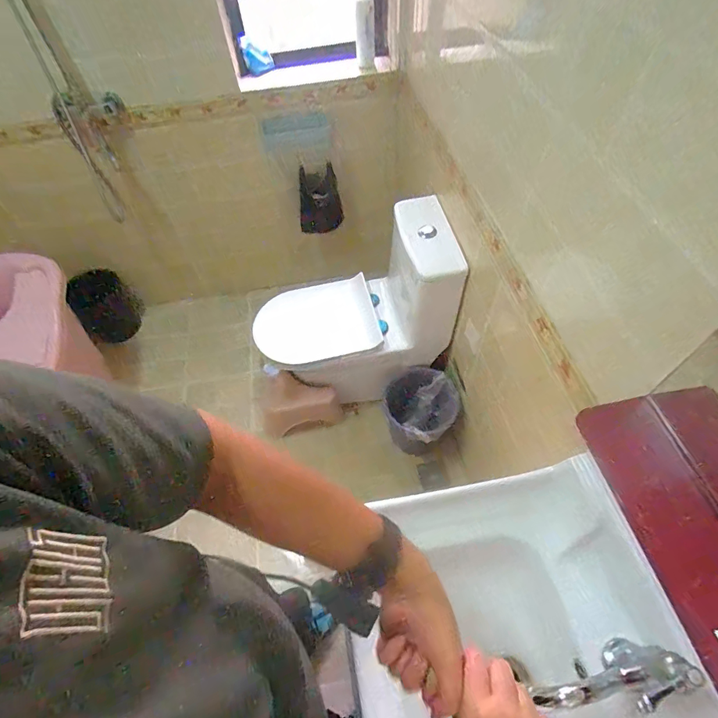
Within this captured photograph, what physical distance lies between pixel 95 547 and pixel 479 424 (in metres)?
1.31

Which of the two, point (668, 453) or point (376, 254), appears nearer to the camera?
point (668, 453)

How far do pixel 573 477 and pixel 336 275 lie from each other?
1.23 meters

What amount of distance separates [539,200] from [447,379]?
634 mm

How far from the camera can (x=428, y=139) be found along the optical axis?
1188 millimetres

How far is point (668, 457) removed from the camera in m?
0.53

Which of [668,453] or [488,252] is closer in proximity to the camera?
[668,453]

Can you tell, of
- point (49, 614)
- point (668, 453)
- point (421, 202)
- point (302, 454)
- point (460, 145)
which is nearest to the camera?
point (49, 614)

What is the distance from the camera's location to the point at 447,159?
1.18m

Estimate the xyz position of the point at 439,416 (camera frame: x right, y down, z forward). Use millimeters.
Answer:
(286, 205, 1468)

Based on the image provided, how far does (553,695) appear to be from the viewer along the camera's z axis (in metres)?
0.51

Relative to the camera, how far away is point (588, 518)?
27.59 inches

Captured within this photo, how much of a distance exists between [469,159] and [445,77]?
212 mm

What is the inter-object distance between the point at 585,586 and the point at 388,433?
0.92 m

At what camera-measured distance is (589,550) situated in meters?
0.69

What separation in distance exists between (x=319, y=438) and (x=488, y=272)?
887 mm

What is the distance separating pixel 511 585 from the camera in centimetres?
73.1

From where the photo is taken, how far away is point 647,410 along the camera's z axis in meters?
0.56

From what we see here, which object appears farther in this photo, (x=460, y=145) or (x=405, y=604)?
(x=460, y=145)

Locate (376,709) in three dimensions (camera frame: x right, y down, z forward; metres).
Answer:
(0.026, 0.516, 0.607)

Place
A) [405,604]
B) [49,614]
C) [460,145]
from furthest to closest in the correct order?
[460,145], [405,604], [49,614]

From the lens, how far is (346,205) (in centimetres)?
144.3

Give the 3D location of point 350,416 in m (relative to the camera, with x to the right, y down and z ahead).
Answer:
(-0.032, 0.228, 1.633)
